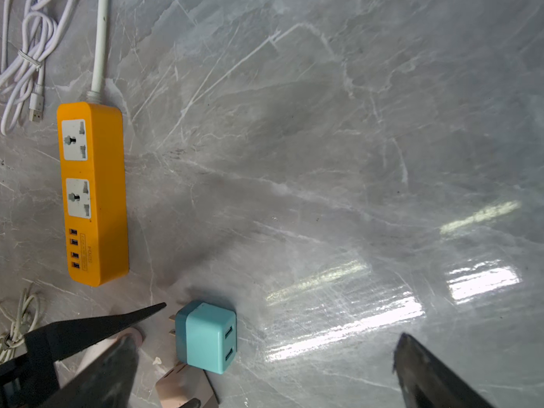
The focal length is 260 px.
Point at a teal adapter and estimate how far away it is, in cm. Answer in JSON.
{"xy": [208, 337], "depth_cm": 20.7}
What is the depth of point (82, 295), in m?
0.31
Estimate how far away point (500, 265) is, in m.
0.14
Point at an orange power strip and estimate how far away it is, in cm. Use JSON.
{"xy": [94, 198], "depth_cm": 23.6}
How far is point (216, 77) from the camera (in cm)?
20.5
